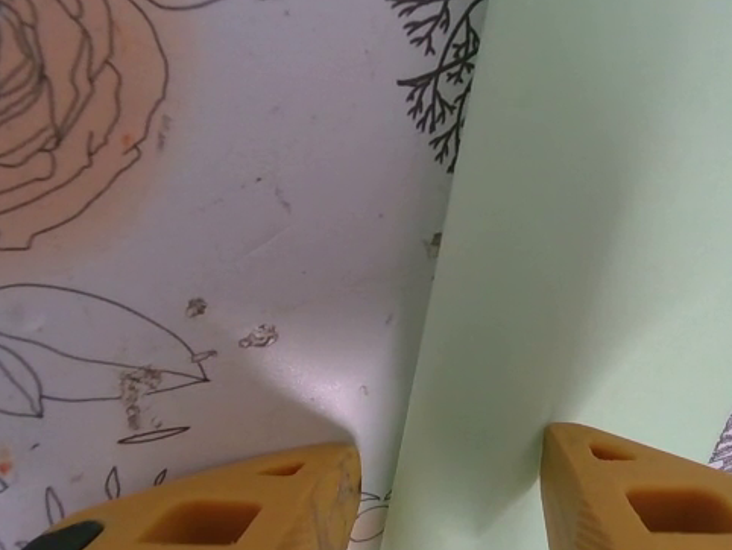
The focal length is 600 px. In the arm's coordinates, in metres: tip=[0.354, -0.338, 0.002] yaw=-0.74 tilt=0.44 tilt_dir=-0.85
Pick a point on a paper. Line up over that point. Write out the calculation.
Paper: pixel (210, 64)
Spot straight below the gripper: (431, 440)
Gap right in the image: about -0.022 m
Gap up in the image: about 0.063 m
Image right, in the arm's axes = (cos(yaw), sin(yaw)) = (cos(-0.74), sin(-0.74)) = (0.738, -0.674)
Image up, in the arm's axes = (-sin(yaw), cos(yaw)) = (0.674, 0.738)
Move = gap right * image right + gap up * image up = -0.022 * (0.738, -0.674) + 0.063 * (0.674, 0.738) = (0.026, 0.061) m
Target = tip + move = (0.354, -0.338) + (0.026, 0.061) = (0.380, -0.277) m
Length of the move = sqrt(0.026^2 + 0.061^2) = 0.066 m
Lined up before the move (within 0.02 m)? 0.066 >= 0.02, so no
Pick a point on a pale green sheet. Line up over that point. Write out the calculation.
Pale green sheet: pixel (699, 28)
Spot straight below the gripper: (431, 440)
Gap right in the image: about 0.042 m
Gap up in the image: about 0.060 m
Image right, in the arm's axes = (cos(yaw), sin(yaw)) = (cos(-0.74), sin(-0.74)) = (0.738, -0.674)
Image up, in the arm's axes = (-sin(yaw), cos(yaw)) = (0.674, 0.738)
Move = gap right * image right + gap up * image up = 0.042 * (0.738, -0.674) + 0.060 * (0.674, 0.738) = (0.071, 0.016) m
Target = tip + move = (0.354, -0.338) + (0.071, 0.016) = (0.425, -0.322) m
Length of the move = sqrt(0.071^2 + 0.016^2) = 0.073 m
Lined up before the move (within 0.02 m)? 0.073 >= 0.02, so no
